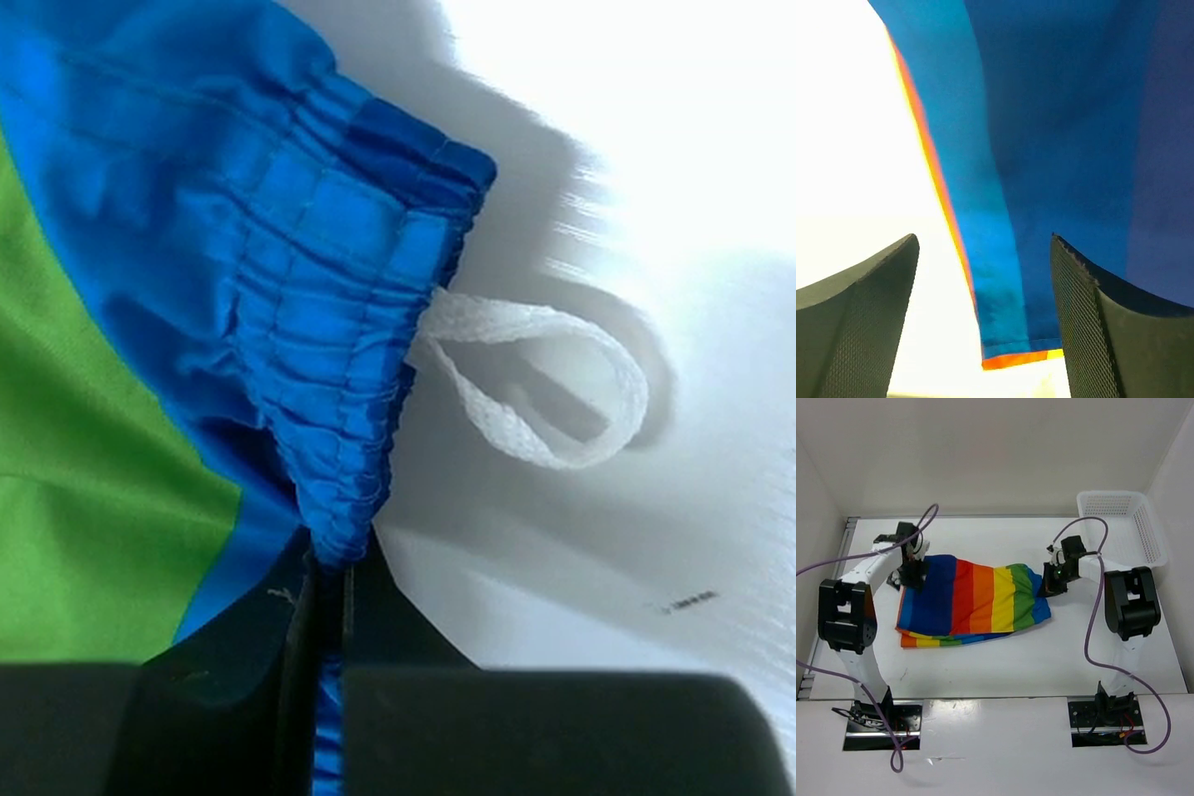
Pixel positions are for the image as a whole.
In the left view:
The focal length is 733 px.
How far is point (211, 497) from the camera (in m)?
0.14
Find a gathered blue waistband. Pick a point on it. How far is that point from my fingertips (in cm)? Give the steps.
Where the fingertips would meet: pixel (339, 535), depth ≈ 14.9 cm
Gathered blue waistband: pixel (333, 335), depth ≈ 10.7 cm
Forward = object depth - fingertip depth = 10.7 - 14.9 = -4.2 cm
Right of the fingertips ≈ 0.1 cm
Down from the fingertips ≈ -3.4 cm
Distance = √(forward² + right² + down²) = √((-4.2)² + 0.1² + (-3.4)²) = 5.4 cm
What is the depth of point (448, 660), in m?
0.08
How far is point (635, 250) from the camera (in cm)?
10.2
